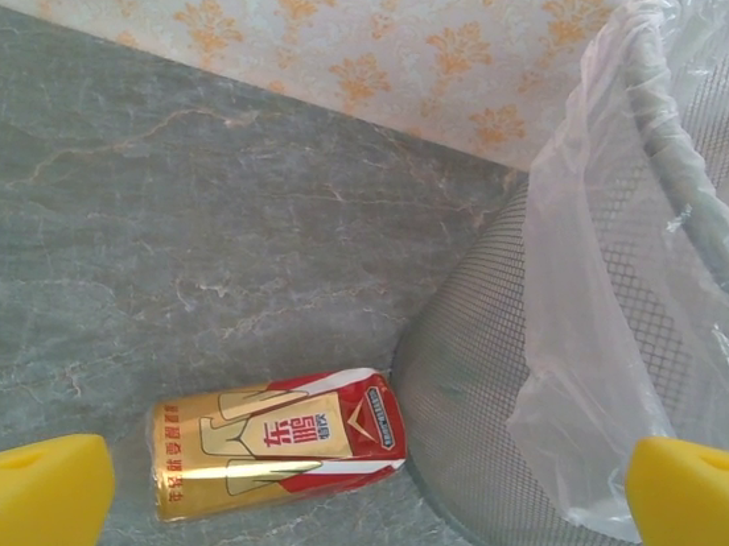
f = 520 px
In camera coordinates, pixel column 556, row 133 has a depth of 0.188 m.
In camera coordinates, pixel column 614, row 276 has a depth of 0.155 m.
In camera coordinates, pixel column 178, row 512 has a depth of 0.264 m.
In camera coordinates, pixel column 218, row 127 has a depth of 0.449 m.
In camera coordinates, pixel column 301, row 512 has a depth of 0.327 m.
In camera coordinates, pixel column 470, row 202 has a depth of 0.504 m.
